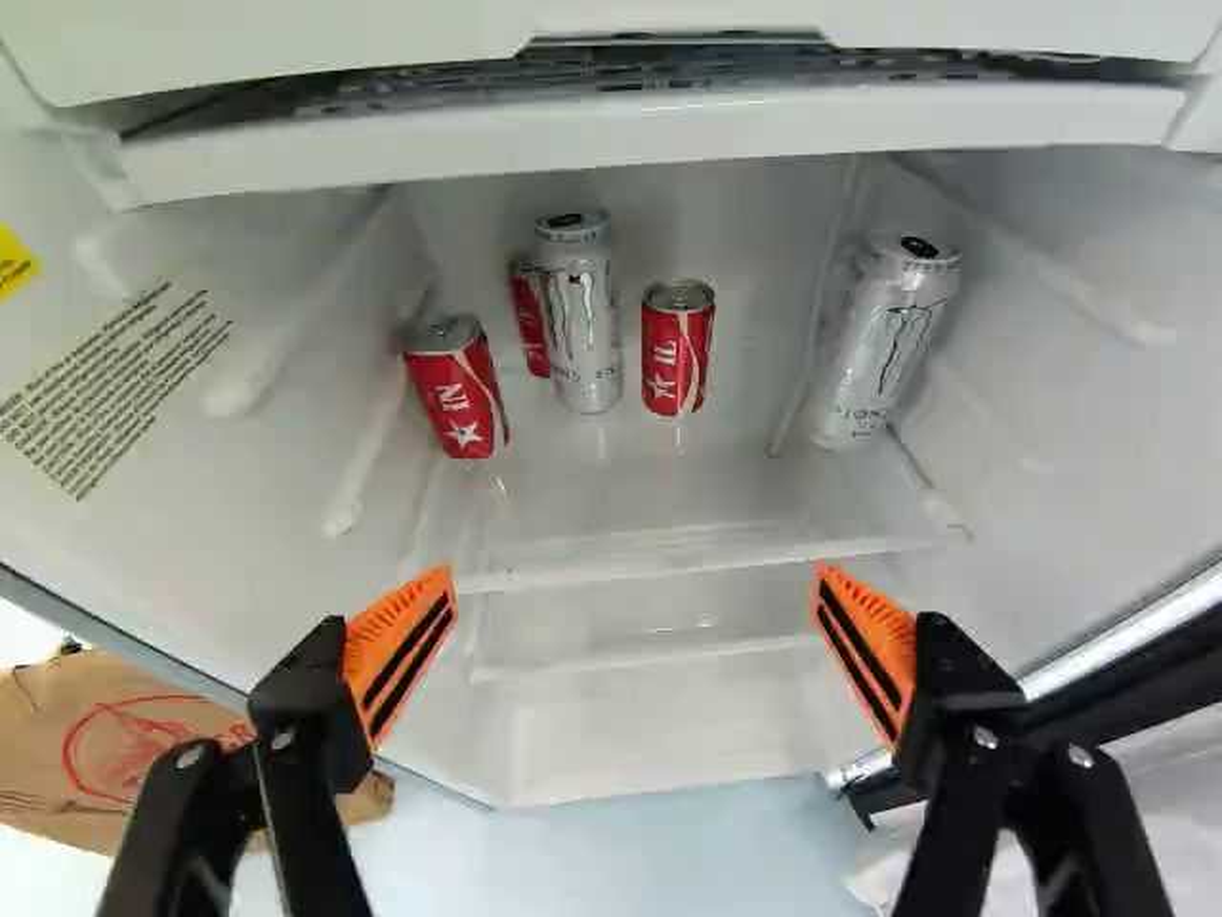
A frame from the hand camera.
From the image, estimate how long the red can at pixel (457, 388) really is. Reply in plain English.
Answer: Measured end to end, the red can at pixel (457, 388) is approximately 10.9 cm.
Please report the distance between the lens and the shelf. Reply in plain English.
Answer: In camera coordinates, the shelf has a depth of 55.2 cm.
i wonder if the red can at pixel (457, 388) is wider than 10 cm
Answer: No.
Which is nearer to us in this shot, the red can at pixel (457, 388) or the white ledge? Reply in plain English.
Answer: Measured from the camera, the closer of the red can at pixel (457, 388) and the white ledge is the white ledge.
